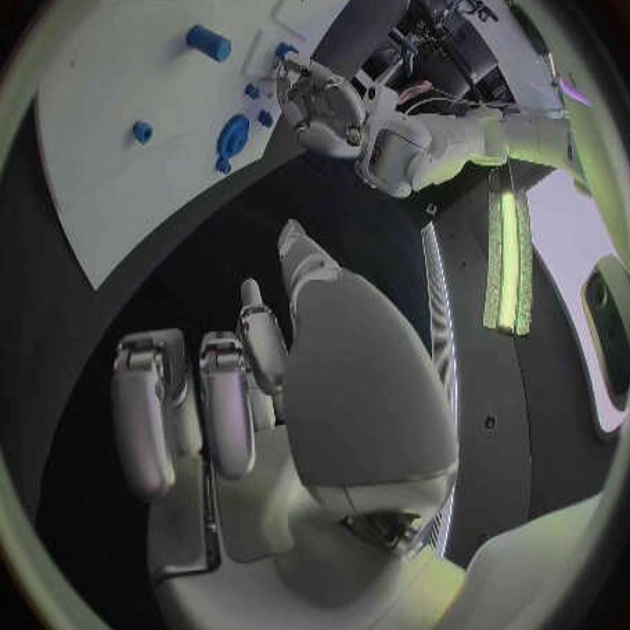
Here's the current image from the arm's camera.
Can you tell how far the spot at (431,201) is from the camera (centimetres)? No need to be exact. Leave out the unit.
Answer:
249
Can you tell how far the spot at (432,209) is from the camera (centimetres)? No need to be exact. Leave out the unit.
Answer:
257
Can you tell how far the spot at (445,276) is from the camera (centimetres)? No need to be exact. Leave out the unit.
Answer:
201
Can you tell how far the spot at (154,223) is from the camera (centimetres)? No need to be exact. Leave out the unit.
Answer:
19
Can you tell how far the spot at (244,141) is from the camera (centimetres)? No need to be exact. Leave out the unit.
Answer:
24
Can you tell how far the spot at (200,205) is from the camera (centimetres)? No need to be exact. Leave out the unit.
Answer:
30
